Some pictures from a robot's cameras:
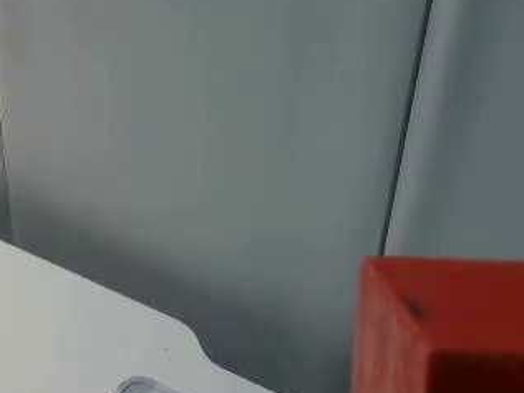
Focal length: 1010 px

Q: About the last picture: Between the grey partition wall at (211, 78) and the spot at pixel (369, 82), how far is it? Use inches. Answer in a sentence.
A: The estimated distance from the grey partition wall at (211, 78) to the spot at pixel (369, 82) is 5.3 inches.
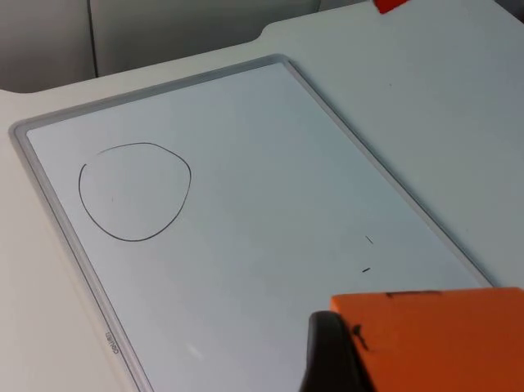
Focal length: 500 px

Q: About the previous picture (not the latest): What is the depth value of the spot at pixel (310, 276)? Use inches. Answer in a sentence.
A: The image puts the spot at pixel (310, 276) at a depth of 32.8 inches.
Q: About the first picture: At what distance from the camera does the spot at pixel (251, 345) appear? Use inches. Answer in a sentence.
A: The image puts the spot at pixel (251, 345) at a depth of 36.1 inches.
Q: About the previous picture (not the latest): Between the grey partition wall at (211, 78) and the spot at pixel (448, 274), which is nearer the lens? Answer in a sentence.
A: Between the spot at pixel (448, 274) and the grey partition wall at (211, 78), the lens is nearest to the spot at pixel (448, 274).
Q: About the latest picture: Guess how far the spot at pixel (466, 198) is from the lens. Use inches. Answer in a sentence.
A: The scene depth at the spot at pixel (466, 198) is 25.4 inches.
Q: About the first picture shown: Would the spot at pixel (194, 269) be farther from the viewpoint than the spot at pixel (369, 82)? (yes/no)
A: yes
